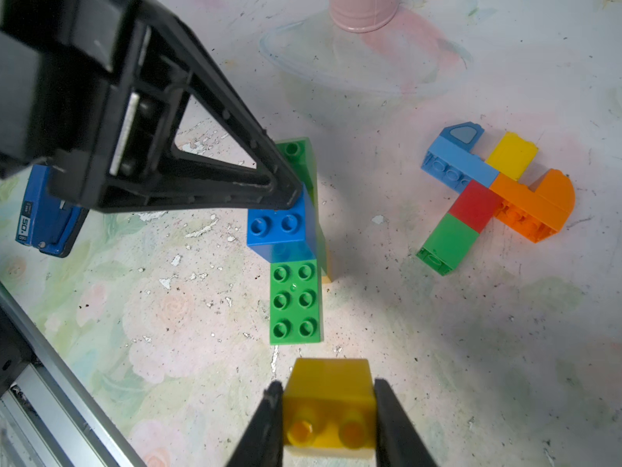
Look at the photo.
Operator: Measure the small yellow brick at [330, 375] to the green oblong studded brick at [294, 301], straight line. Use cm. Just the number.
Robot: 6.6
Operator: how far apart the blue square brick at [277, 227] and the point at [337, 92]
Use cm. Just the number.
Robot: 25.8
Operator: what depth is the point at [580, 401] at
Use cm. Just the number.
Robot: 20.0
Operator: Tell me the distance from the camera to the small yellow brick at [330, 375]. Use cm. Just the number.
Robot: 9.3
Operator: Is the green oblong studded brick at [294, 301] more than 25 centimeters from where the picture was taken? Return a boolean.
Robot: false
